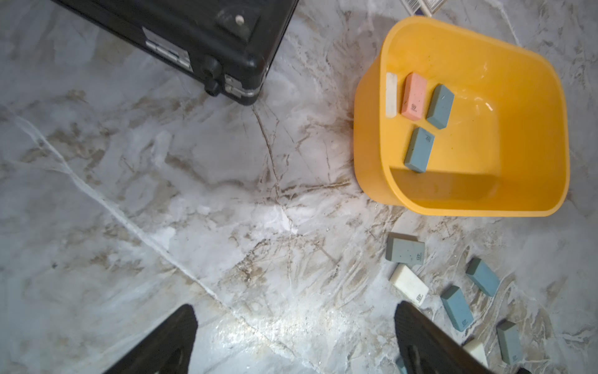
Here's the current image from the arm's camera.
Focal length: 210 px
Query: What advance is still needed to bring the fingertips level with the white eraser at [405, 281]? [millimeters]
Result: 105 millimeters forward.
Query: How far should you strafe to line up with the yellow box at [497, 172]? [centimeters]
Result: 26.8 centimeters right, more or less.
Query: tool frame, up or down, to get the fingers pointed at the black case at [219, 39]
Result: Move up.
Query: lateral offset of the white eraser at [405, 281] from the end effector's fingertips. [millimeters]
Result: It's 122 millimeters right.
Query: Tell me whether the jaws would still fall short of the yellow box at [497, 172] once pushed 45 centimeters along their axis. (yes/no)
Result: no
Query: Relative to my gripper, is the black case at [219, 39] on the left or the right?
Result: Left!
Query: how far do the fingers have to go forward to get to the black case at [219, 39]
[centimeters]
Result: Something like 10.7 centimeters.
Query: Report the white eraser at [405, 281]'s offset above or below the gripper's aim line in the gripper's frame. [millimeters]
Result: Go 98 millimeters down.
